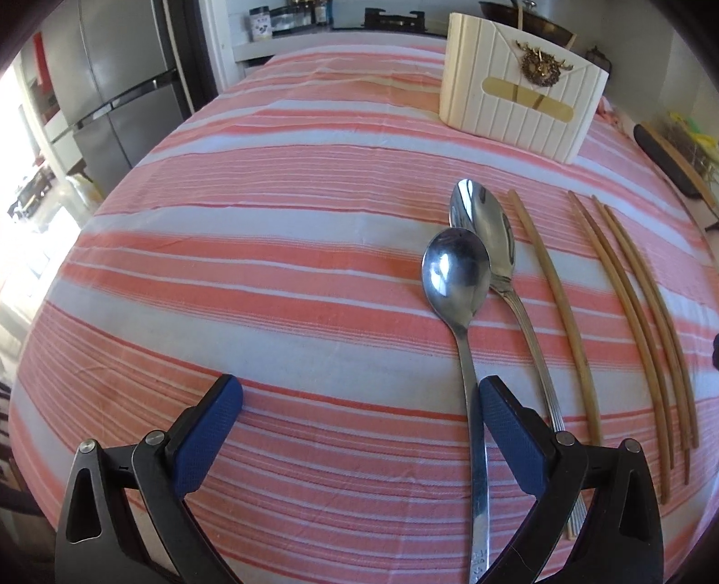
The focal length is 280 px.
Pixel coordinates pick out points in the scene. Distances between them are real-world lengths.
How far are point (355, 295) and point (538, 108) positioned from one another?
0.805 ft

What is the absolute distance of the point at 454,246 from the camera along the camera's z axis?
4.66 inches

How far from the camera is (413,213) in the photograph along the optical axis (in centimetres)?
16.2

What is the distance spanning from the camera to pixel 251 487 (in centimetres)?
8.5

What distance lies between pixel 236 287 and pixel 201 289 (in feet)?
0.07

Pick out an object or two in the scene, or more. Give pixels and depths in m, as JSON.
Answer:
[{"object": "white holder", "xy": [519, 105], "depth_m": 0.185}]

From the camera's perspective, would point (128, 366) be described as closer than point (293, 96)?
Yes

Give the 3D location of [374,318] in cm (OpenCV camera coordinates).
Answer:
(0.7, 1.2, 12.5)

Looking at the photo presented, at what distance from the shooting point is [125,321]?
124 mm

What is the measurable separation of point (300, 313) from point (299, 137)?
17.3 centimetres

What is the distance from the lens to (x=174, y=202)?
0.585 feet

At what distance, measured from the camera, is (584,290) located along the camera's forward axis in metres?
0.13

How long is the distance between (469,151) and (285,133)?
0.538 feet

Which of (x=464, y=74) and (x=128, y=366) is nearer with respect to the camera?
(x=128, y=366)

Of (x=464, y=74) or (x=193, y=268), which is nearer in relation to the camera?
(x=193, y=268)

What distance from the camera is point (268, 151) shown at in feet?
0.68

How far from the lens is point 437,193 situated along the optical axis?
0.17m

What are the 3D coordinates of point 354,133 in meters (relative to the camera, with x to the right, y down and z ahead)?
(-0.004, -0.138, 0.217)
